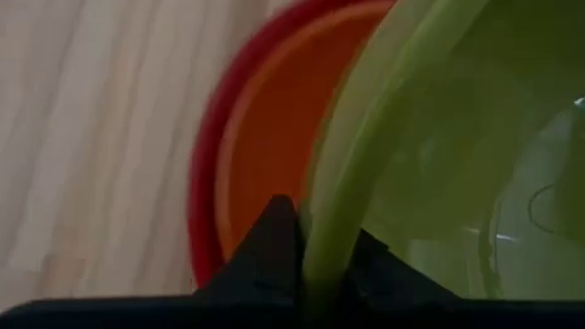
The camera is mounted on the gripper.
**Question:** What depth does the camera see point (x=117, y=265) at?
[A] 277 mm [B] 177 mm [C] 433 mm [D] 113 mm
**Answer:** A

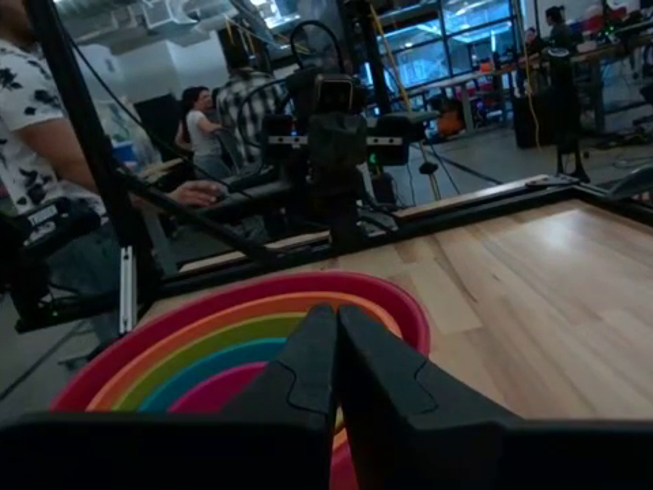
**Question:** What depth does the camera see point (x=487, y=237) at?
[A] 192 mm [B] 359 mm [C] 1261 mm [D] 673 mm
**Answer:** D

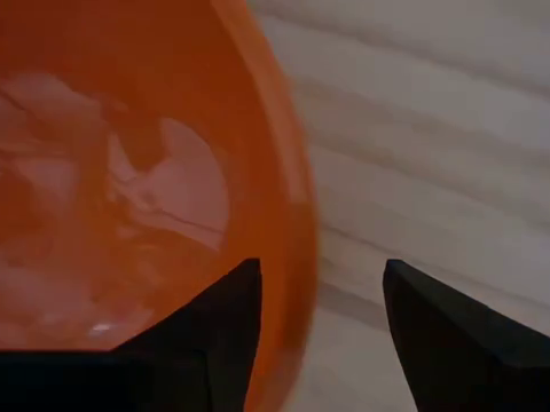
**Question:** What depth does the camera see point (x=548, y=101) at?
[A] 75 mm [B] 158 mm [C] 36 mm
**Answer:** B

